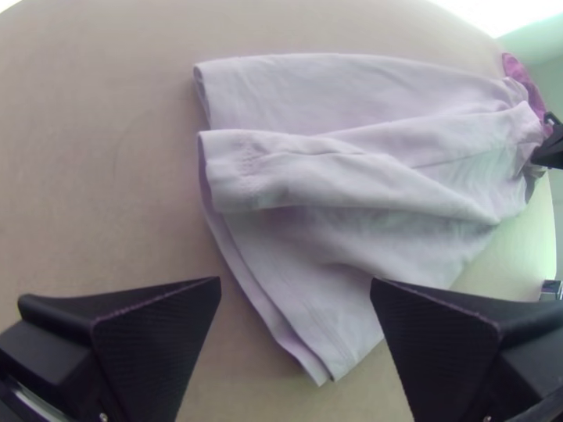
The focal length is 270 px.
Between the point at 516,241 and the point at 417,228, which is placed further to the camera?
the point at 516,241

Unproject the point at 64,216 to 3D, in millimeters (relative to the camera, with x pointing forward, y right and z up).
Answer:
(108, -114, -2)

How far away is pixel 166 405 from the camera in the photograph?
0.206ft

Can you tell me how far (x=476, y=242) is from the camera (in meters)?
0.208

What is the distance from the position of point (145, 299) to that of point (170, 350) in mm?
20

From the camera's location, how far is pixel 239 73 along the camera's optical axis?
0.457 ft

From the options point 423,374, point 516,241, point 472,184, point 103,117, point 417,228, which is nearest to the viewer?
point 423,374

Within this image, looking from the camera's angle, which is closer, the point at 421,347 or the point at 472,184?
the point at 421,347

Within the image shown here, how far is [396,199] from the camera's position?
0.448 feet

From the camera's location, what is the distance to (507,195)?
24.6 centimetres

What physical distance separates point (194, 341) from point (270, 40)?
0.611ft

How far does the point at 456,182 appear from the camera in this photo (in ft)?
0.634

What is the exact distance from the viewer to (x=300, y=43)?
0.173m

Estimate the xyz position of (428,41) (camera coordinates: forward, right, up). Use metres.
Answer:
(0.252, 0.181, 0.215)

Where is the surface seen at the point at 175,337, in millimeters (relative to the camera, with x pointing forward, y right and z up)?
(73, -34, -39)

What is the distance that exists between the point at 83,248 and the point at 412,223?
189 millimetres

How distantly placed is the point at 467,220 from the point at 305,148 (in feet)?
0.561

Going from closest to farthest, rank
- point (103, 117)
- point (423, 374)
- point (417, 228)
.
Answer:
point (423, 374) < point (103, 117) < point (417, 228)

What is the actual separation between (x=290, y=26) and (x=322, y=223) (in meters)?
0.151

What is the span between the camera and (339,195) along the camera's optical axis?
0.391 ft

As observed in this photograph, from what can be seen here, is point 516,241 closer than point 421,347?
No

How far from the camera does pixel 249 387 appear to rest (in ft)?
0.451

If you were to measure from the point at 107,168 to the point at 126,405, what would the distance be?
0.378 feet
